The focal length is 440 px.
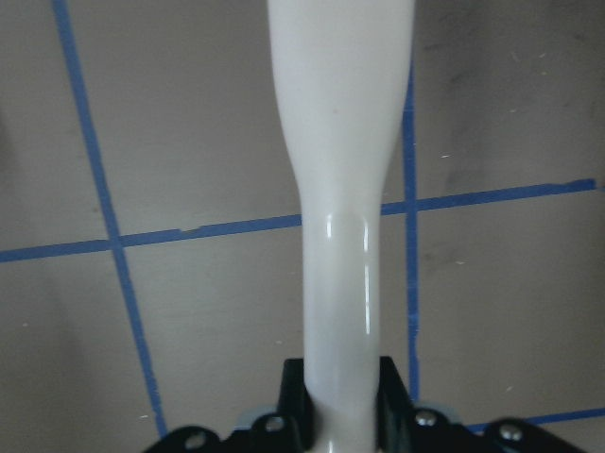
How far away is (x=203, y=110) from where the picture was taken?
1.082 ft

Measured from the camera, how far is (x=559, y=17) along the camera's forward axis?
0.318 metres

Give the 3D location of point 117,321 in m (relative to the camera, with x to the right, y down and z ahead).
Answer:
(-0.163, 0.082, 0.385)

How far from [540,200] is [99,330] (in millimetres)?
394

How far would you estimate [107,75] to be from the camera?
318mm

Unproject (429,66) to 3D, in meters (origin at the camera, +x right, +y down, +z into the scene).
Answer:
(0.094, -0.120, 0.326)

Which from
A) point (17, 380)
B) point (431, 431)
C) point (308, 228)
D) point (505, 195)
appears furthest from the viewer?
point (17, 380)

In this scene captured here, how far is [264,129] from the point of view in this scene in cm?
33.6

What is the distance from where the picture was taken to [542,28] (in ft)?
1.050

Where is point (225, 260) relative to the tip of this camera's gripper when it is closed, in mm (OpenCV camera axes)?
(-78, -30, 210)

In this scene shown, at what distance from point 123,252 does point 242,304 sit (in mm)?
109

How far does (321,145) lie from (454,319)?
318 mm

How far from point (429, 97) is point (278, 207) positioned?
0.144 m

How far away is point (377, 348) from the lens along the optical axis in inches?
5.39

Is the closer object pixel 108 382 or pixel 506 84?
pixel 506 84

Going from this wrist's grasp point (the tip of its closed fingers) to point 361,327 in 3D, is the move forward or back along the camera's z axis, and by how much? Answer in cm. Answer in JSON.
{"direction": "back", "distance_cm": 2.8}

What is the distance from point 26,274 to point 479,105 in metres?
0.393

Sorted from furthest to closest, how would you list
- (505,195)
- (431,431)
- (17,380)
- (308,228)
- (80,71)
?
(17,380) > (505,195) > (80,71) > (308,228) > (431,431)

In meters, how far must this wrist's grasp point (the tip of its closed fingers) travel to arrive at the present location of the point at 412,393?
0.296

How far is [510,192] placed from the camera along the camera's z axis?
1.180 feet

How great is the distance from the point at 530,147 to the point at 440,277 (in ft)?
0.421

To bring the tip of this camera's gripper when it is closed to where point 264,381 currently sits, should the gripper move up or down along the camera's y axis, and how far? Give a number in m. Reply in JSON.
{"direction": "down", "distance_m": 0.087}

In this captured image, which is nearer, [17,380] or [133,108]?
[133,108]

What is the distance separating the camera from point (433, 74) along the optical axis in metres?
0.328

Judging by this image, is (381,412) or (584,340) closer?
(381,412)

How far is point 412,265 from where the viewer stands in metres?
0.378

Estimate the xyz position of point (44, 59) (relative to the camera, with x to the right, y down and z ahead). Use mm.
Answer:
(-185, -121, 313)
